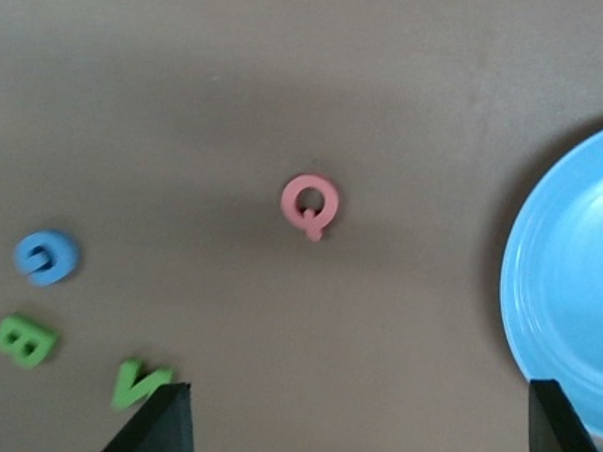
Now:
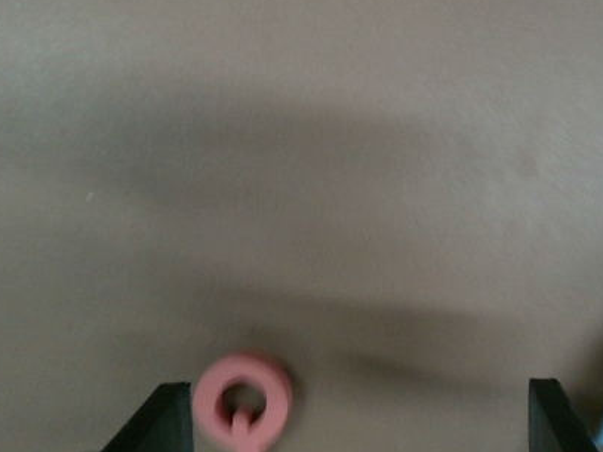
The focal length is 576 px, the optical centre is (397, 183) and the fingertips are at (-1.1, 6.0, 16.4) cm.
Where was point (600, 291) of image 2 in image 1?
[522, 140]
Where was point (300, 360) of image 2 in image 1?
[344, 181]
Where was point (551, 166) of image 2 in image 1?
[497, 61]
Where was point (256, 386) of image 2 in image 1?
[318, 190]
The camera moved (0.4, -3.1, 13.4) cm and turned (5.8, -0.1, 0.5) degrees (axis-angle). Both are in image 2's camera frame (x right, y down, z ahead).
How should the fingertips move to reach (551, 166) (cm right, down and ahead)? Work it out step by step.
Same point in image 1: (497, 61)
Lens distortion: small
Corrected for the turn = (497, 61) rotated by (-5.8, 0.1, -0.5) degrees = (496, 120)
Disparity in x = 496 - 551 = -55 px
Pixels from centre = 496 - 397 = 99 px
Depth = (focal length · move right - pixels from centre · move ahead) / disparity = (576 · 0.4 - 99 · 13.4) / (-55) = (230.4 - 1326.6) / (-55) = -1096.2 / (-55) = 19.9 cm
Right of the camera = (x - centre x) · depth / focal length = (551 - 397) · 19.9 / 576 = 5.3 cm
Down from the camera = (y - centre y) · depth / focal length = (166 - 183) · 19.9 / 576 = -0.6 cm
From the fingertips = (right, down, depth) - fingertips = (5.3, -0.6, 19.9) - (-1.1, 6.0, 16.4) = (6.4, -6.6, 3.5) cm
Between the fingers? no
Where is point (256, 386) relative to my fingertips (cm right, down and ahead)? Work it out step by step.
Same point in image 1: (318, 190)
Lens distortion: small
Corrected for the turn = (318, 190) rotated by (-5.8, 0.1, -0.5) degrees = (319, 249)
Disparity in y = 249 - 386 = -137 px
Pixels from centre = 249 - 183 = 66 px
Depth = (focal length · move down - pixels from centre · move ahead) / disparity = (576 · (-3.1) - 66 · 13.4) / (-137) = (-1785.6 - 884.4) / (-137) = -2670 / (-137) = 19.5 cm
Right of the camera = (x - centre x) · depth / focal length = (256 - 397) · 19.5 / 576 = -4.8 cm
Down from the camera = (y - centre y) · depth / focal length = (386 - 183) · 19.5 / 576 = 6.9 cm
From the fingertips = (right, down, depth) - fingertips = (-4.8, 6.9, 19.5) - (-1.1, 6.0, 16.4) = (-3.7, 0.9, 3.1) cm
Between the fingers? no
